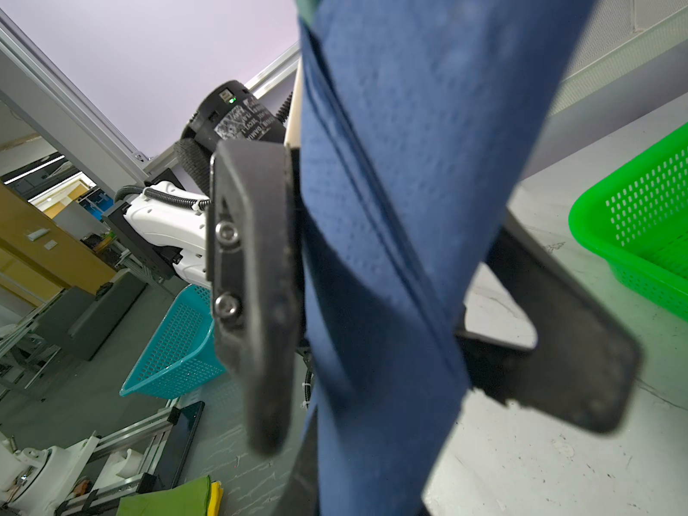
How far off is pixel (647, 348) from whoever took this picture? 30.0 cm.
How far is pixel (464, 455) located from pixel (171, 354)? 74.8 cm.
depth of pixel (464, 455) 32.7 cm.
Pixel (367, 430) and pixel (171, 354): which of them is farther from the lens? Pixel (171, 354).
